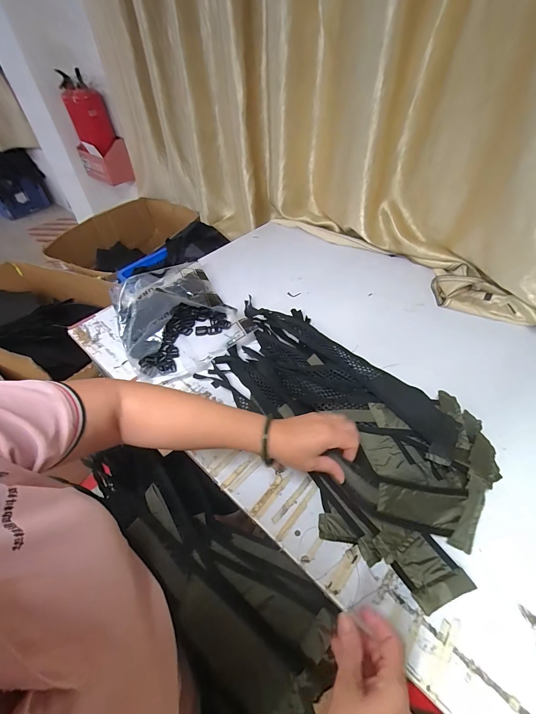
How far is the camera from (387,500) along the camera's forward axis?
39.8 cm

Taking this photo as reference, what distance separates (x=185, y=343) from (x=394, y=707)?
0.631 metres

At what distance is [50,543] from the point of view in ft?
0.788

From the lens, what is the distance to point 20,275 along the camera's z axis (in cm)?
121.3

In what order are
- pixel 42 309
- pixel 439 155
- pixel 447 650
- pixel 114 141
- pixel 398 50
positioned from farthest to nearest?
pixel 114 141 > pixel 42 309 > pixel 439 155 > pixel 398 50 > pixel 447 650

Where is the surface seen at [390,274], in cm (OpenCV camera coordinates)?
(34.1, -22.9, 84.2)

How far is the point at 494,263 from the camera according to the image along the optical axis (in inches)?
26.46

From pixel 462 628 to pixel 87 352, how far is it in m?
0.804

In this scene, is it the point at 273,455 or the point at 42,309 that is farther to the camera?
the point at 42,309

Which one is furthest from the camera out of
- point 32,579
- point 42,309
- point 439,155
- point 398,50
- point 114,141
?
point 114,141

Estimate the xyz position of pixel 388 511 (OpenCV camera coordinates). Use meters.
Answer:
(0.161, 0.206, 0.401)

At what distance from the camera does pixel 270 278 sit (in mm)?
845

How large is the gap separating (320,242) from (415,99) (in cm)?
39.1

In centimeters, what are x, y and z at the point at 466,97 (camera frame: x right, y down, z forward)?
(42.4, -55.1, 64.6)

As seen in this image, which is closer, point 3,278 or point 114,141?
point 3,278

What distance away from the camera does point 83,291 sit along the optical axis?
1211 mm

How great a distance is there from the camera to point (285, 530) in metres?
0.444

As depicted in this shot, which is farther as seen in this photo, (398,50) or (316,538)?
(398,50)

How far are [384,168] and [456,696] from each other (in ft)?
3.285

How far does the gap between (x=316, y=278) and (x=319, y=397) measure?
41.4cm

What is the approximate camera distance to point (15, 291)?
3.988 feet

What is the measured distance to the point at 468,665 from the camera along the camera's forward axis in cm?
34.2

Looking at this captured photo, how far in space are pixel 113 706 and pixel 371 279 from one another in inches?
33.64
